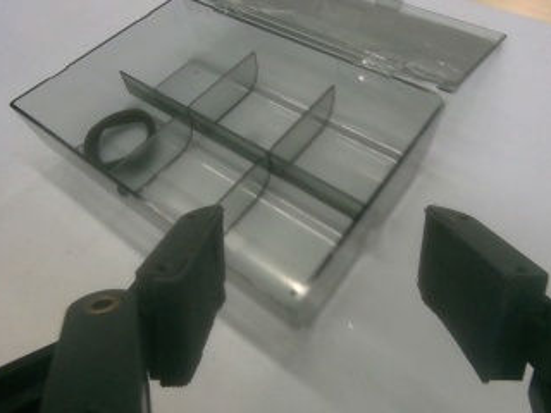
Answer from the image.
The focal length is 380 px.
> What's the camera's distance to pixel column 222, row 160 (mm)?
About 215 mm.
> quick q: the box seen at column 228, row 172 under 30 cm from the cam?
yes
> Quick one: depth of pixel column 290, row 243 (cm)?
Depth: 18.5 cm.
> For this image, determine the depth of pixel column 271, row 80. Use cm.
Pixel column 271, row 80 sits about 24.3 cm away.
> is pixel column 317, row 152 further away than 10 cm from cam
yes
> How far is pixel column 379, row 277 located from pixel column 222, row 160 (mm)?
Best guess: 107 mm.
